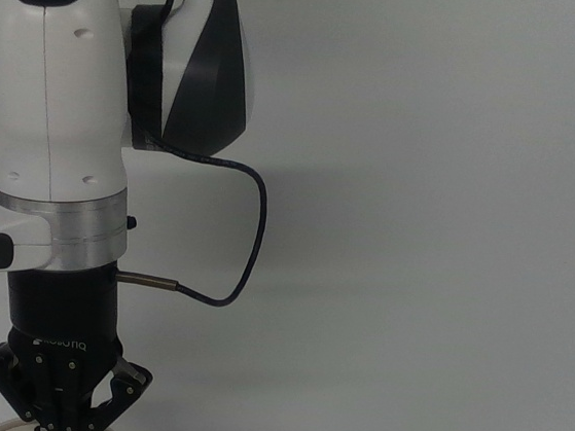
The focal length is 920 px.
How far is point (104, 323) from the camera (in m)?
0.63
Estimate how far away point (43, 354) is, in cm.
65.1
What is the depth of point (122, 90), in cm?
57.2
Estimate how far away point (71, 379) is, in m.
0.65
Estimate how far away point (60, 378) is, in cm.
66.1
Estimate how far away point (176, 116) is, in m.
0.63
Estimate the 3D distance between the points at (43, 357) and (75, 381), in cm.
2.8
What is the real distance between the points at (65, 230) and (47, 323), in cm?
7.0
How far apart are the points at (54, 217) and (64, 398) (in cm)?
14.9
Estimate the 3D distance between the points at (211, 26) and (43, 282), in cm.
20.9
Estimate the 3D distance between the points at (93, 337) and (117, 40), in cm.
19.6
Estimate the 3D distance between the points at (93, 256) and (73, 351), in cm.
8.6
